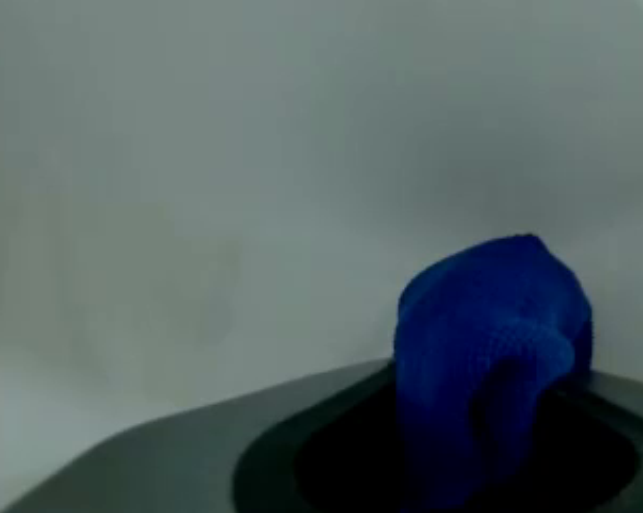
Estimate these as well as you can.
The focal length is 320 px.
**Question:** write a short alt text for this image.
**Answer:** crumpled blue fabric at a black opening against a plain pale backdrop.

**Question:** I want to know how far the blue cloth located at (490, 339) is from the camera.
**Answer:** 2.7 inches

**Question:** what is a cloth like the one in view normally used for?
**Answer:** wiping or drying things

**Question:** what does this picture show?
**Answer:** a bunched-up blue cloth sits over a dark opening in a grey surface, with a blurry pale grey background behind it.

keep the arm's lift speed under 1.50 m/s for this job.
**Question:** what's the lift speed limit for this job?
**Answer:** 1.50 m/s

